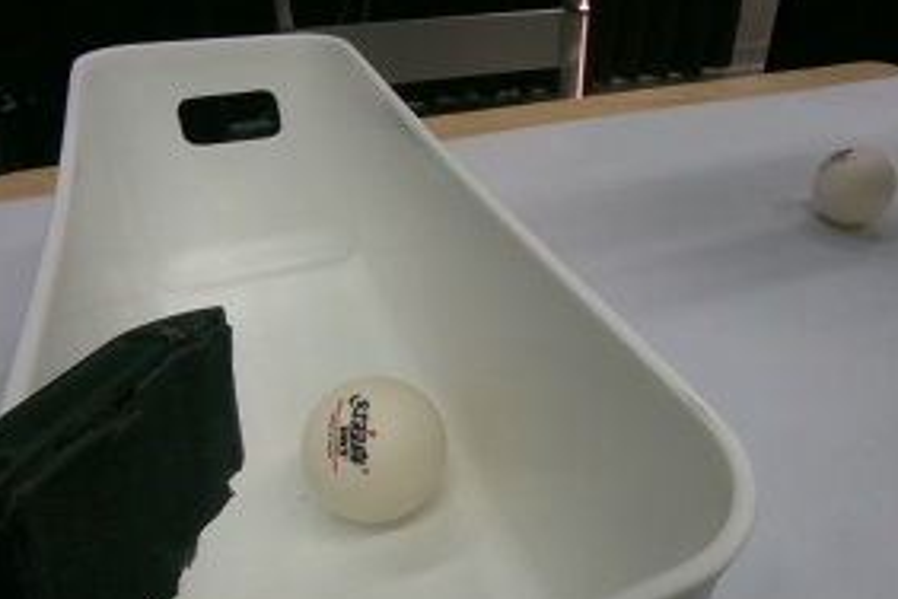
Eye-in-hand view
(1) hey, quick one: if someone slid the long white plastic tub at (323, 227) over to the white ball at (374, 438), would it be getting closer to the camera or farther from it?
Solution: Closer.
(2) Given a 24 mm finger opening, is the white ball narrow enough? Answer yes or no.
Solution: No.
(3) From the white ball, which vertical direction in the image leads to the long white plastic tub at (323, 227)? Say up or down.
Solution: Up.
